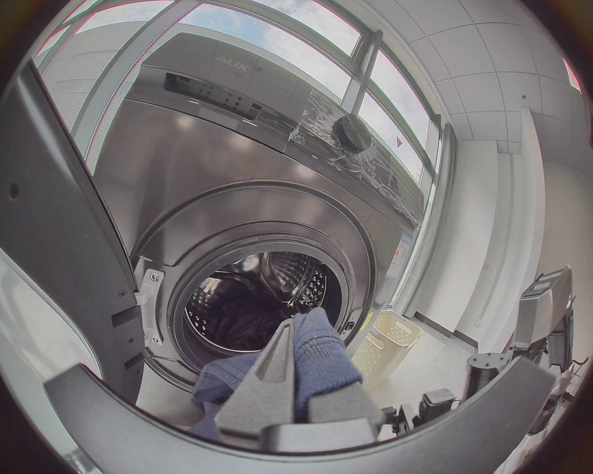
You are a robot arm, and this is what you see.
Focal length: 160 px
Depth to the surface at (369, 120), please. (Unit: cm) 111.7 cm or so.
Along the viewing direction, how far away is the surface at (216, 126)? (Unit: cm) That's 13.9 cm.
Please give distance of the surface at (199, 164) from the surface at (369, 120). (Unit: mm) 1530 mm
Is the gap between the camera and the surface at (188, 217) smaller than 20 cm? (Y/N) Y
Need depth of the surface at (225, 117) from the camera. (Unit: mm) The surface at (225, 117) sits about 139 mm away.
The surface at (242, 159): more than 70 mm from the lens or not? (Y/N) Y
